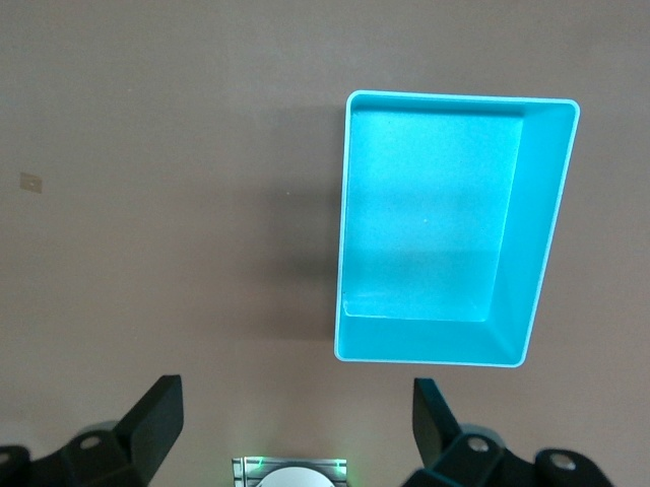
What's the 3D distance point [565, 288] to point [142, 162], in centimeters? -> 61.8 centimeters
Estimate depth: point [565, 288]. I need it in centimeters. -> 56.7 centimeters
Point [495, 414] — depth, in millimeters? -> 636 millimeters
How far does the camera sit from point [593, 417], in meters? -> 0.634 meters
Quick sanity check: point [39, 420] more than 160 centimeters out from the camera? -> No
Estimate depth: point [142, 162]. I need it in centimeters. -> 52.1 centimeters
